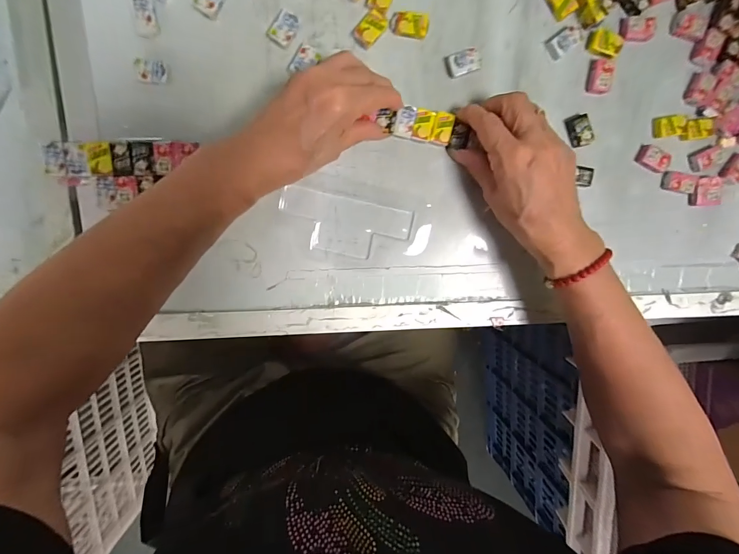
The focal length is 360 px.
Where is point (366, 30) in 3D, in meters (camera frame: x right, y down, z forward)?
(-0.002, -0.202, 0.294)

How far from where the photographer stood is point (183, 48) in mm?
296

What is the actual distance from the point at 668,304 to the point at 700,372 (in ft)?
0.793

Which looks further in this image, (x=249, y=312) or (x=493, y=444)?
(x=493, y=444)

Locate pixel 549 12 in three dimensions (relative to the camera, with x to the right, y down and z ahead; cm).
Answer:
(15.5, -22.8, 30.9)

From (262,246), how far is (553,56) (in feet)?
1.000

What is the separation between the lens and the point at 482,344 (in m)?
1.094

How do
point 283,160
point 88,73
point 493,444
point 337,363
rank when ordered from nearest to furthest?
1. point 283,160
2. point 88,73
3. point 337,363
4. point 493,444

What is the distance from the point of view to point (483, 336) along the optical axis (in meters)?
1.091

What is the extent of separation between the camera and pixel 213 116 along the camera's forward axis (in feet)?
0.998

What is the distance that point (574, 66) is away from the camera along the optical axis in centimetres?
31.6

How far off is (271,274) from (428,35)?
0.247 metres

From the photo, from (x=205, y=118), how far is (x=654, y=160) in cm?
40.0

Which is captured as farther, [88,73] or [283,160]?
[88,73]

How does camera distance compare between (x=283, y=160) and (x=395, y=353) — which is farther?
(x=395, y=353)

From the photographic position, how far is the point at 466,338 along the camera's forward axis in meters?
1.095

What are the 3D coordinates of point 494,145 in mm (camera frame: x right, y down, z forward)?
(95, -100, 273)

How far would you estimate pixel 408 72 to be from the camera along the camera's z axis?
30.7 cm

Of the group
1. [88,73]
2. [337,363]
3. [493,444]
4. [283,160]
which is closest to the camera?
[283,160]

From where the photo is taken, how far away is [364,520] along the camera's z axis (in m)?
0.215

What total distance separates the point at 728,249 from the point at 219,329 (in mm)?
504

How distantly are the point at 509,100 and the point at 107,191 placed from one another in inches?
12.79

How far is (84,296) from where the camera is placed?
194mm
